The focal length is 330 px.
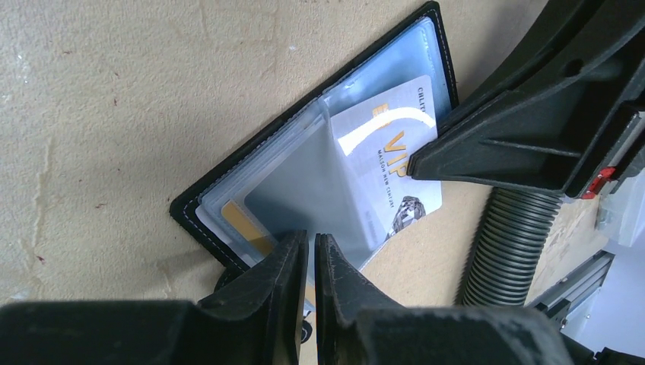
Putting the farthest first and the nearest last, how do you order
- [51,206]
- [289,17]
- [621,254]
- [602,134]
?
[621,254]
[602,134]
[289,17]
[51,206]

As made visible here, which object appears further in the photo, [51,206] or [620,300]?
[620,300]

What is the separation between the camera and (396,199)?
0.18m

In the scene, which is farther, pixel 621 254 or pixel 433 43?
pixel 621 254

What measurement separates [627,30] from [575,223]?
40.4 cm

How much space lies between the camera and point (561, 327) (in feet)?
1.84

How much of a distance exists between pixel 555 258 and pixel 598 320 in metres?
0.37

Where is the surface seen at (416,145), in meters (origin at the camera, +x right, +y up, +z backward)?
(0.048, 0.020, -0.175)

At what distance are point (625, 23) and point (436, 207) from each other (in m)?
0.12

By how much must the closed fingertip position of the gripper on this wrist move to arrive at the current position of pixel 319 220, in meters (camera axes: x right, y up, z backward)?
(0.004, 0.007, -0.009)

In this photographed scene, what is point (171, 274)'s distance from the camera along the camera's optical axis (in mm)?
136

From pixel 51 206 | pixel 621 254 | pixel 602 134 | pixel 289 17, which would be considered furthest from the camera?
pixel 621 254

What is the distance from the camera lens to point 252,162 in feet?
0.43

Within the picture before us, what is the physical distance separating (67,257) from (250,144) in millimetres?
75

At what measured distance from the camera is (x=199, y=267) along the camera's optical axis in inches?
5.60

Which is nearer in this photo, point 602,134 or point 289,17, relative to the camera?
point 289,17

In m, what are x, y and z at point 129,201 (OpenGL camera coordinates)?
(-0.071, -0.006, -0.118)

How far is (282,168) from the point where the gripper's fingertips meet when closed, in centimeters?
3.4

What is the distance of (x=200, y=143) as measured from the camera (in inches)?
4.94

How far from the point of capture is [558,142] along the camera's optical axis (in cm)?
16.5

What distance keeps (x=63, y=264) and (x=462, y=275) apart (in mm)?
286

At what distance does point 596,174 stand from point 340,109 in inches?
5.10

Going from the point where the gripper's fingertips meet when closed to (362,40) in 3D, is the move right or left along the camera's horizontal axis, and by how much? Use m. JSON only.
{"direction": "right", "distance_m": 0.024}

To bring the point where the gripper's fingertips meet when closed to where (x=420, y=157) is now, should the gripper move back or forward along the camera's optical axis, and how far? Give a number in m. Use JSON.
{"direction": "forward", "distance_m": 0.023}

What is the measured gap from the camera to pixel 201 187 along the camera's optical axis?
129 millimetres

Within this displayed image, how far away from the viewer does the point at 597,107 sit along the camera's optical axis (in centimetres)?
15.1

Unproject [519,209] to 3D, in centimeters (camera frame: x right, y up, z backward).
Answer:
(14.8, -2.0, -25.1)
